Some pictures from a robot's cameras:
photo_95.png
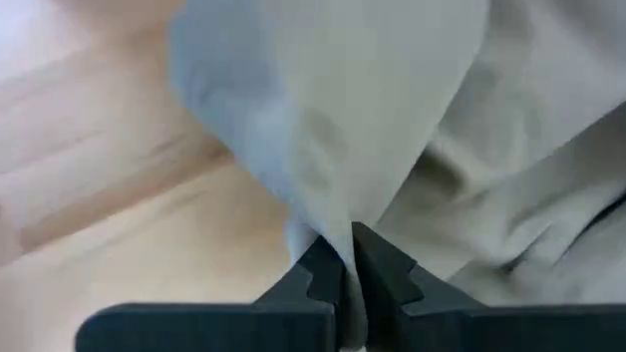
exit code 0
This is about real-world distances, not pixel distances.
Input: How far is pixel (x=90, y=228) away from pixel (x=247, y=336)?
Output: It comes to 191mm.
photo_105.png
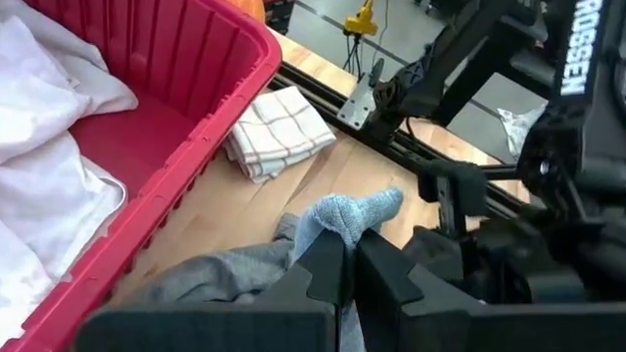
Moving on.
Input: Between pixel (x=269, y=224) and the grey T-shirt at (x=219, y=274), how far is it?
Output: About 125mm.
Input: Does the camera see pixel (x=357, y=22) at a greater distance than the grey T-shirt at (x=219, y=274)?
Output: Yes
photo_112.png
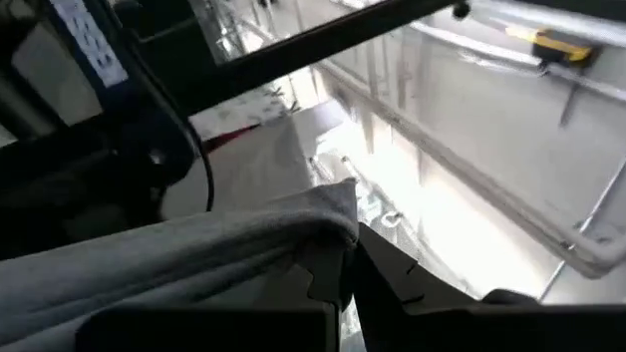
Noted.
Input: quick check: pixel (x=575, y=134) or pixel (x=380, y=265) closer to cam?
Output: Pixel (x=380, y=265), it seems.
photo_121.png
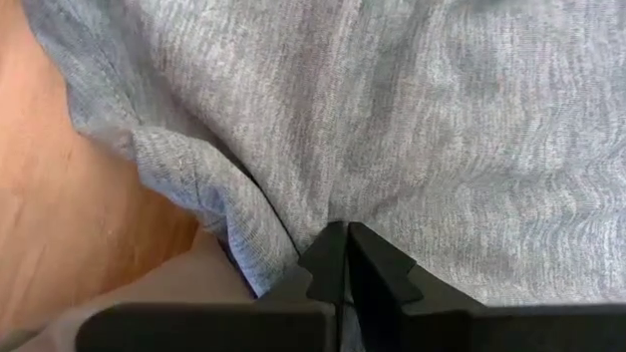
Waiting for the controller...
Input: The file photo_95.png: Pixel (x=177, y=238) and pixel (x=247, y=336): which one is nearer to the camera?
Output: Pixel (x=247, y=336), I think.
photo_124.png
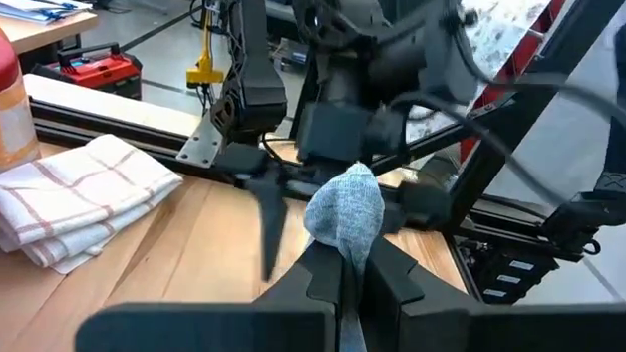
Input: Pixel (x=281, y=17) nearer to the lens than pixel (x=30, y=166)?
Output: No
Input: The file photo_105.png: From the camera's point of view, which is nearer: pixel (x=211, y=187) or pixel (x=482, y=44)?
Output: That would be pixel (x=211, y=187).
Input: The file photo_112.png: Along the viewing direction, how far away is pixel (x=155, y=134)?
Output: I'd estimate 273mm.
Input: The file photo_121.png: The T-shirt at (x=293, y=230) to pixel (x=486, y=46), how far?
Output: Roughly 97mm in a straight line.
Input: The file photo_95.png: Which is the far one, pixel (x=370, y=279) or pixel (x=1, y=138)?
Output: That would be pixel (x=1, y=138).
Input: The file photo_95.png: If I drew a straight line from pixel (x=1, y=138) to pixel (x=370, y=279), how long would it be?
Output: It's about 216mm.
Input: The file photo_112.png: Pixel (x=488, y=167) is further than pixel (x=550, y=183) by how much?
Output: 451mm, approximately.
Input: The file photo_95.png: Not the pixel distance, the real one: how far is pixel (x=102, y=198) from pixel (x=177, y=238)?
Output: ~48mm
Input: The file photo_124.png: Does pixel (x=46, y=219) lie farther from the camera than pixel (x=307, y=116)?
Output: Yes
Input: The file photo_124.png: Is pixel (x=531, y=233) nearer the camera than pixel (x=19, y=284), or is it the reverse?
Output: The nearer one is pixel (x=19, y=284).
